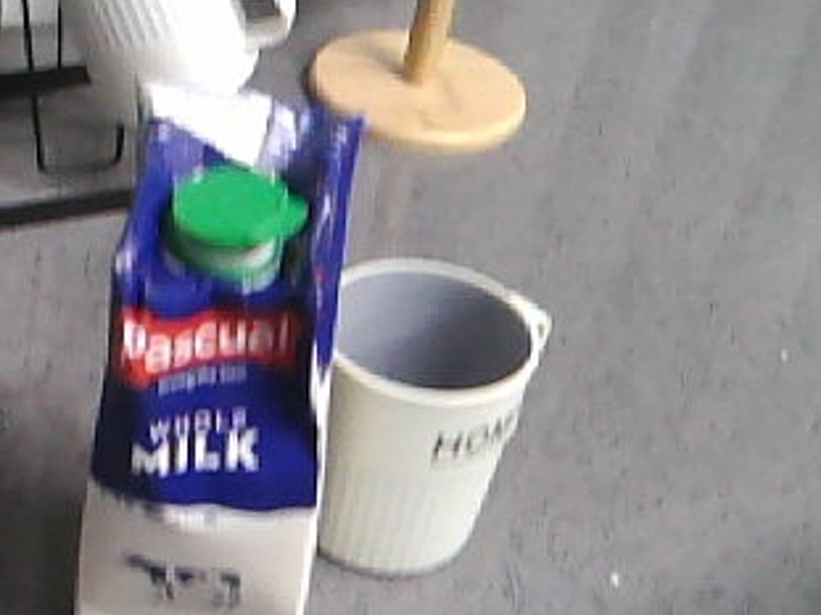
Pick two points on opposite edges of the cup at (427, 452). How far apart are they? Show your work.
Real span: about 11.8 cm
Opposite edges: (412, 574), (451, 265)
Span in the image = sqrt((451 - 412)^2 + (574 - 265)^2) = 311 px
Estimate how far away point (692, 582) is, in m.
0.51
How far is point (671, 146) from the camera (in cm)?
75.6
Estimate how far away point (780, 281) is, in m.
0.66
